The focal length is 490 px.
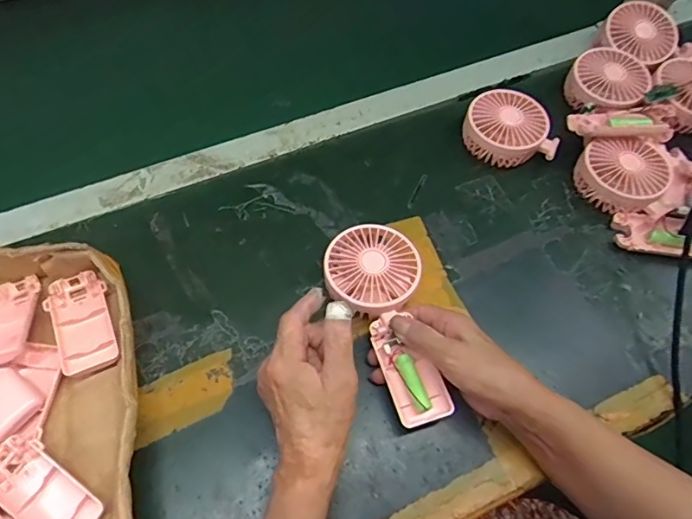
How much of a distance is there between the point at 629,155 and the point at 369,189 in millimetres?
273

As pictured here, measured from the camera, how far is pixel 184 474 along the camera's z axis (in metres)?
0.391

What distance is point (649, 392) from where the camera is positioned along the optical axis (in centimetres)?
45.3

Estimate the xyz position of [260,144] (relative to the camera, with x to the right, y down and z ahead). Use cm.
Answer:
(-9.8, -13.0, 55.0)

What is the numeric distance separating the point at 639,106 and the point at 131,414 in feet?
2.002

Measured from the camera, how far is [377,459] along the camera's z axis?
408 millimetres

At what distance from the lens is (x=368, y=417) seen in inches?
16.75

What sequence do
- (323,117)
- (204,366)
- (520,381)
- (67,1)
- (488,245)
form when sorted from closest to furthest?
(520,381) → (204,366) → (488,245) → (323,117) → (67,1)

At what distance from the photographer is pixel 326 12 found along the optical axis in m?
0.723

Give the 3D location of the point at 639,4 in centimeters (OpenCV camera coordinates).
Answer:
(37.6, -32.7, 64.5)

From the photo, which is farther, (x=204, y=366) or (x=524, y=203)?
(x=524, y=203)

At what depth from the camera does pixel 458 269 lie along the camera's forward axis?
1.645 feet

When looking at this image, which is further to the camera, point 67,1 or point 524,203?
point 67,1

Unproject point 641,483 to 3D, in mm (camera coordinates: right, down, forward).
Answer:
(215, 164, 368)

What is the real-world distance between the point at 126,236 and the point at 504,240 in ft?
1.290

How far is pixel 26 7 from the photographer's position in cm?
71.3

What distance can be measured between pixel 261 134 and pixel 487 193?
0.263 m

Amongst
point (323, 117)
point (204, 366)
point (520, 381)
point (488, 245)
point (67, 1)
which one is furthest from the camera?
point (67, 1)

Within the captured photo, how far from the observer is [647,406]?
44.7 cm

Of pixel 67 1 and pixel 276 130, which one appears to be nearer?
pixel 276 130

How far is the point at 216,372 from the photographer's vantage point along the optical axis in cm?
43.0

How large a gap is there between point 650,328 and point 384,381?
27.0 cm

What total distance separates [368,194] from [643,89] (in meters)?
0.347
